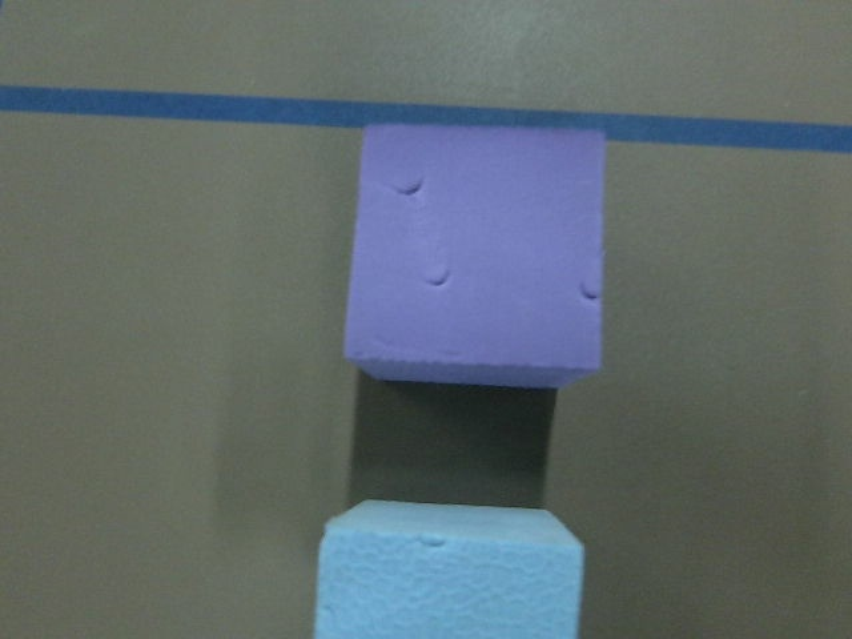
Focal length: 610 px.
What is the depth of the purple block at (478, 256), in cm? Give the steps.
True span ≈ 6.0 cm
Edges: (354, 253), (601, 259)
Span in the image = √((601 - 354)² + (259 - 253)²) = 247 px
Distance = focal length · true span / span in the image = 610 · 6.0 / 247 = 14.8 cm
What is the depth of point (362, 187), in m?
0.15
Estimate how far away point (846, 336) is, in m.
0.20
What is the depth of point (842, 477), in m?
0.20
